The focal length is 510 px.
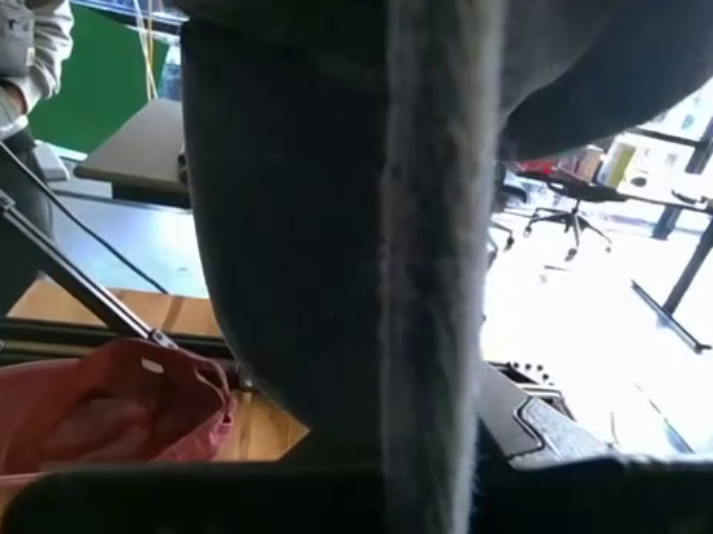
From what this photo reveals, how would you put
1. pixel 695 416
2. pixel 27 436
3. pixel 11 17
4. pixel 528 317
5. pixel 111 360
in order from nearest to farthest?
pixel 27 436 → pixel 111 360 → pixel 11 17 → pixel 695 416 → pixel 528 317

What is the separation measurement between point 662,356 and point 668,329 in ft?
1.131

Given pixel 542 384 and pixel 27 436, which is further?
pixel 542 384

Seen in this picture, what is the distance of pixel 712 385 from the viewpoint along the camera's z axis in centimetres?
245.7

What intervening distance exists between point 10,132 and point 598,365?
96.96 inches

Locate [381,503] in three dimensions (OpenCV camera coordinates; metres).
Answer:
(0.002, 0.017, 0.035)

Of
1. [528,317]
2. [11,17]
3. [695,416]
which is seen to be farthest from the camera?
[528,317]

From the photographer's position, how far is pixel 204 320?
2.364 ft

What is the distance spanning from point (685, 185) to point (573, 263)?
3.285 feet

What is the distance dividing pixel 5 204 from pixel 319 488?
566 millimetres

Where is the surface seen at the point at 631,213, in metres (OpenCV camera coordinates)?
(2.275, -0.444, 4.060)

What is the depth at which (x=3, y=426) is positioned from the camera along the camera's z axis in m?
0.485

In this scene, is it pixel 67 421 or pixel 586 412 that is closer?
pixel 67 421

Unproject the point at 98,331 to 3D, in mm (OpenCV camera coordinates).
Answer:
(-321, 80, 640)

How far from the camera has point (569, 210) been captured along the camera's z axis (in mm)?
3999

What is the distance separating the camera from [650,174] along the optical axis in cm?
266.8

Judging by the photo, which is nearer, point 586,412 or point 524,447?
point 524,447

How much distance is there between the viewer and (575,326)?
8.911ft

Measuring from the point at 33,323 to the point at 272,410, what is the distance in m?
0.315

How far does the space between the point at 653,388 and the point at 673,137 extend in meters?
2.460

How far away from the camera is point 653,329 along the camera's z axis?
2851mm

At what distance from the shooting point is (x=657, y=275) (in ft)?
11.517

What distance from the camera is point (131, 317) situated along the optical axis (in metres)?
0.568
